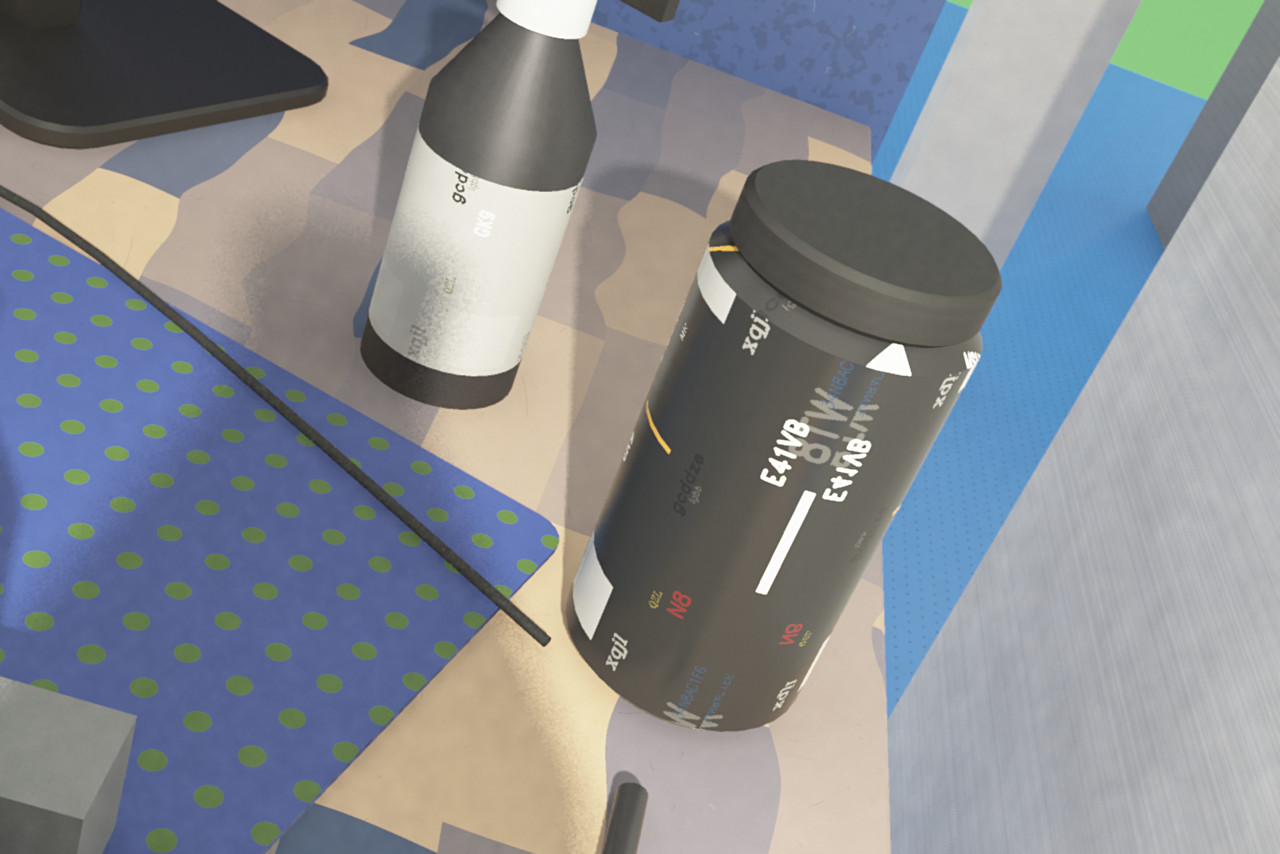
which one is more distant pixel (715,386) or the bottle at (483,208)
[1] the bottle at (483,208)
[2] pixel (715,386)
[1] the bottle at (483,208)
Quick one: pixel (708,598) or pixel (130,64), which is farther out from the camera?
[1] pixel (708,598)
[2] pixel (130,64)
[2] pixel (130,64)
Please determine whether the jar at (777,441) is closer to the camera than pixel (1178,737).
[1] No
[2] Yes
[2] Yes
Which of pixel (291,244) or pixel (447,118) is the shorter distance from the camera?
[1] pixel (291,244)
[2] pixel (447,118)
[2] pixel (447,118)
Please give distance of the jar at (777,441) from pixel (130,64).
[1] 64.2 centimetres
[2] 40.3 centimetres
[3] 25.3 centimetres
[2] 40.3 centimetres
